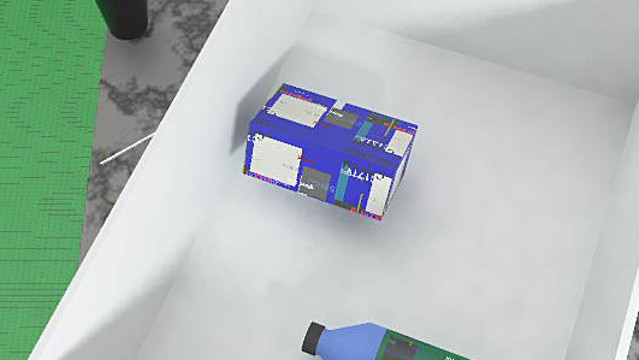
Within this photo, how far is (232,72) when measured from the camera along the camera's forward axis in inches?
34.70

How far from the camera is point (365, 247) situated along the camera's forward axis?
942 mm

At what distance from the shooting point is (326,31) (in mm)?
1087

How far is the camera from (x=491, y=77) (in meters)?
1.06

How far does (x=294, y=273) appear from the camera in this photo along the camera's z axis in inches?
36.41

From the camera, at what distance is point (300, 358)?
87.9cm

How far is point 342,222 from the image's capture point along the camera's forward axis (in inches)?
37.67

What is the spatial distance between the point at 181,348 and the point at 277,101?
0.27 meters

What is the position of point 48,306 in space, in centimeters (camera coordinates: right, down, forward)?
(-58.7, 27.4, 191.3)

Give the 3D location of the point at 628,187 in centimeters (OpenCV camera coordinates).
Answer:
(29.0, 0.7, 88.0)

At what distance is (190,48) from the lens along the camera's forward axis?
3.527 feet

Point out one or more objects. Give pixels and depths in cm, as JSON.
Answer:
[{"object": "box", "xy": [329, 149], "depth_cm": 88.8}]

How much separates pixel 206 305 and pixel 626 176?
0.43 m
